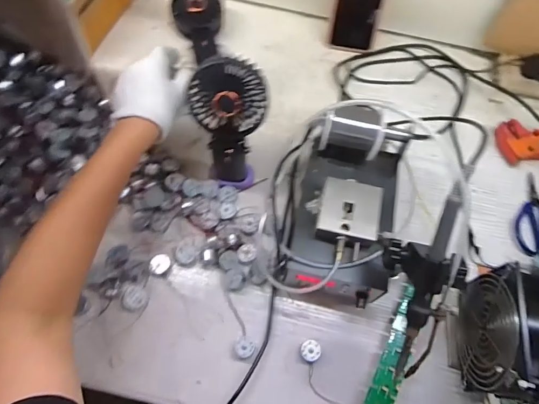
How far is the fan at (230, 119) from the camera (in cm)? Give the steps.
Edge pixels: (238, 57), (213, 178)
Physical size: about 14.8 cm
Apparent size = sqrt((238 - 213)^2 + (178 - 57)^2) = 124 px
Focal length: about 380 px
Distance = focal length * physical size / apparent size = 380 * 14.8 / 124 = 45.4 cm
